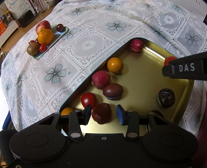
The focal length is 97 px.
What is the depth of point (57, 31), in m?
0.353
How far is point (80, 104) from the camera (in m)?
0.212
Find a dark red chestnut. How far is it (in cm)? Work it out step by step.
Pixel: (101, 113)
Endpoints: (99, 103), (104, 124)
Span in the image = √((104 - 99)² + (124 - 103)²) = 22 px
Physical span ≈ 4.1 cm
Distance = focal length · physical span / span in the image = 97 · 4.1 / 22 = 18.1 cm
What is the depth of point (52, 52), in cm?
30.4
